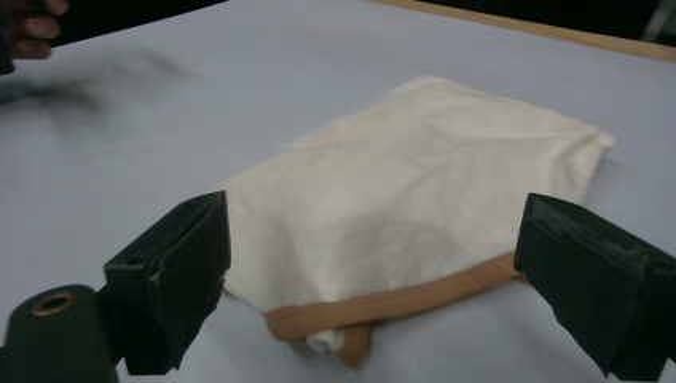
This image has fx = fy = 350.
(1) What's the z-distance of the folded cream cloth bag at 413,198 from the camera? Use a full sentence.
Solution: The camera sees the folded cream cloth bag at 413,198 at a depth of 0.180 m.
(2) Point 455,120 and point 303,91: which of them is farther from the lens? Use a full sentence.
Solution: Seen from the camera, of point 455,120 and point 303,91 the further one is point 303,91.
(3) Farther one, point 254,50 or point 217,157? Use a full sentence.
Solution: Of point 254,50 and point 217,157, the one farther from the camera is point 254,50.
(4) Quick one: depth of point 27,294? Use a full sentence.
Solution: The depth of point 27,294 is 0.173 m.
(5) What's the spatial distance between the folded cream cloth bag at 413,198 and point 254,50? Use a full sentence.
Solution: The actual distance between the folded cream cloth bag at 413,198 and point 254,50 is close to 0.306 m.
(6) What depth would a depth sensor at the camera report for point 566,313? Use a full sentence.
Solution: The distance between the lens and point 566,313 is 0.076 m.
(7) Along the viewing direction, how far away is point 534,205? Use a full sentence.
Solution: The camera is separated from point 534,205 by 0.086 m.
